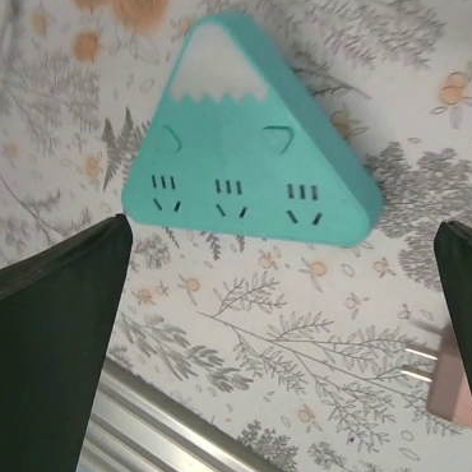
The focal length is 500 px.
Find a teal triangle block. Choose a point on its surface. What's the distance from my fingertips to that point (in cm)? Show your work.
Where the fingertips would meet: pixel (281, 231), depth ≈ 14.9 cm
Teal triangle block: pixel (243, 156), depth ≈ 25.7 cm
Forward = object depth − fingertip depth = 25.7 − 14.9 = 10.8 cm
Right of the fingertips ≈ -2.1 cm
Down from the fingertips ≈ -2.4 cm
Distance = √(forward² + right² + down²) = √(10.8² + (-2.1)² + (-2.4)²) = 11.3 cm
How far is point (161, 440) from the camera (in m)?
0.358
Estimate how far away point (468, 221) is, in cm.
25.5
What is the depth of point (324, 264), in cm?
28.9
